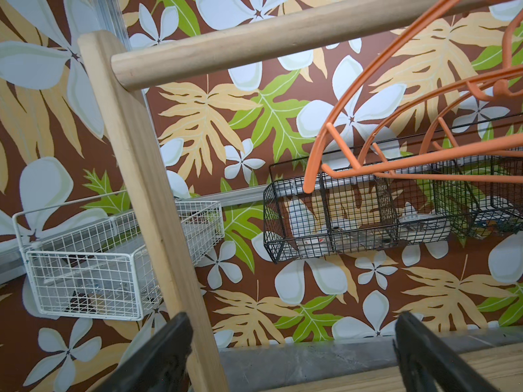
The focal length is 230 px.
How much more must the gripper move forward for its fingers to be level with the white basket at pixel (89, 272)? 16 cm.
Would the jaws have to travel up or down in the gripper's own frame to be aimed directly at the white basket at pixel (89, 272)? Down.
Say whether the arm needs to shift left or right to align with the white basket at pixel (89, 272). Left.
